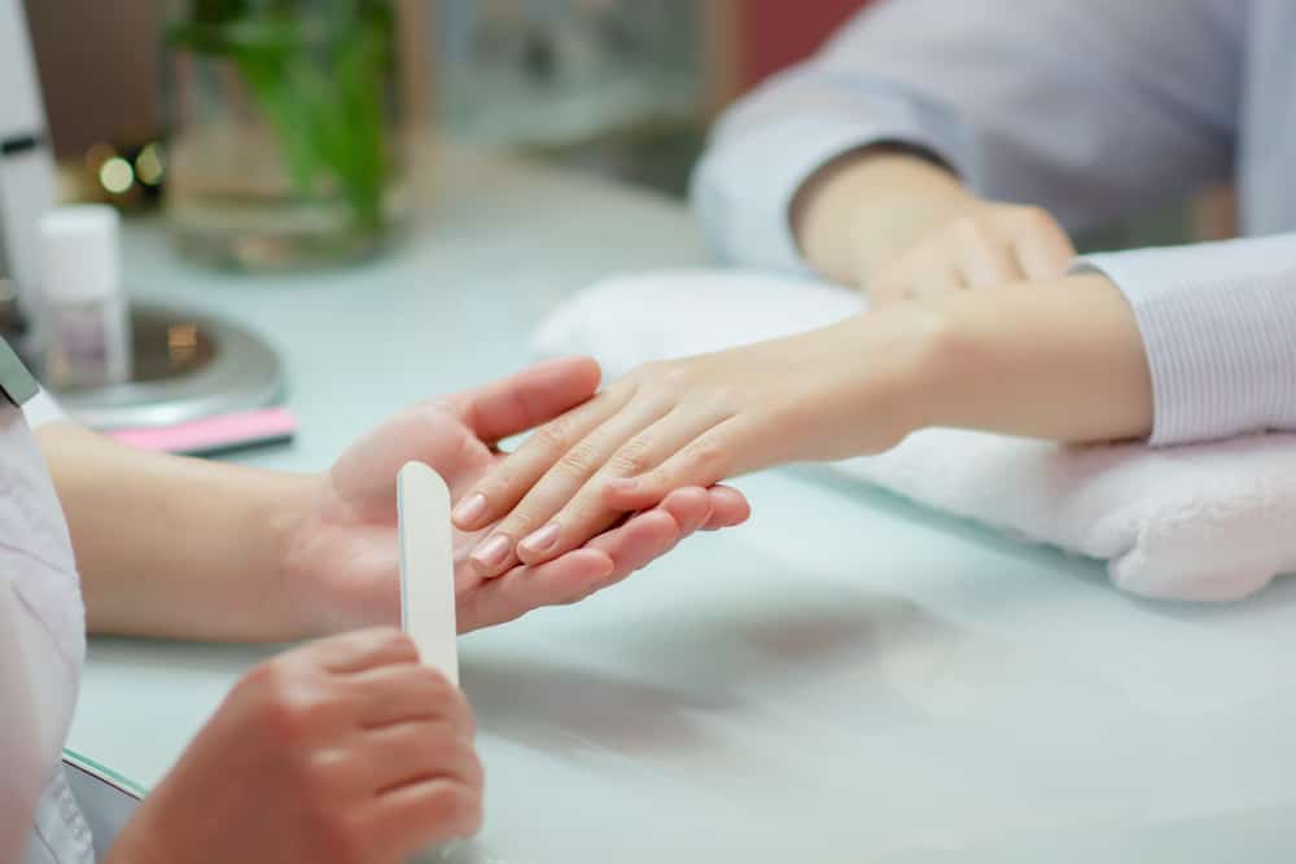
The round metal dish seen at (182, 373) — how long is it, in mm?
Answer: roughly 120 millimeters
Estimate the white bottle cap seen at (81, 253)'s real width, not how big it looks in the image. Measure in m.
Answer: roughly 0.043 meters
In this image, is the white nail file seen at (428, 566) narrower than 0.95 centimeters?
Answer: nope
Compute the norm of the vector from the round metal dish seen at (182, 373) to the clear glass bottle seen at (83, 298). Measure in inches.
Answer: roughly 2.6 inches
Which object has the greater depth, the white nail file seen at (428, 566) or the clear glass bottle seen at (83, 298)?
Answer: the clear glass bottle
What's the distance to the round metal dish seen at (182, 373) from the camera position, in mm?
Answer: roughly 1262 millimeters
